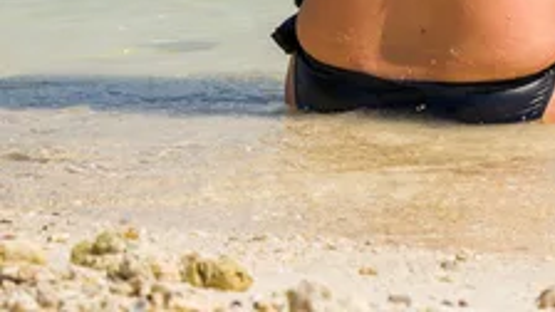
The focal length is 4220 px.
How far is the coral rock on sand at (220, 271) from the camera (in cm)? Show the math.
Edges: (179, 271), (251, 276)
True size ≈ 8.6 cm
Apparent size = √((251 − 179)² + (276 − 271)²) = 72 px
Depth = focal length × true size / apparent size = 4220 × 8.6 / 72 = 504.1 cm
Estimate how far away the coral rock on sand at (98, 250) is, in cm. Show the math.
Edges: (71, 263), (134, 237)
True size ≈ 8.3 cm
Apparent size = √((134 − 71)² + (263 − 237)²) = 68 px
Depth = focal length × true size / apparent size = 4220 × 8.3 / 68 = 515.1 cm
